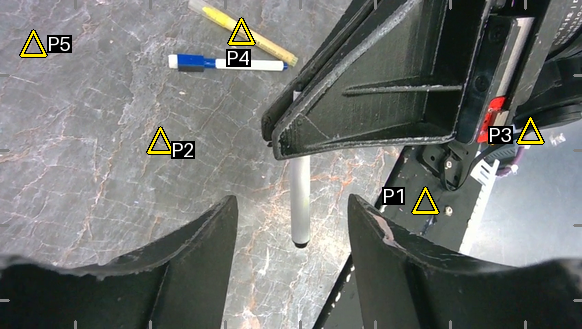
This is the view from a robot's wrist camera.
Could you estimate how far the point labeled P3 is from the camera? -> 0.298 meters.
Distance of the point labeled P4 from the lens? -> 0.297 meters.
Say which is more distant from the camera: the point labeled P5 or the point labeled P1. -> The point labeled P1.
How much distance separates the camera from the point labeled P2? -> 0.261 meters.
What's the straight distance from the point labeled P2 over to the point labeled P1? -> 0.289 meters.
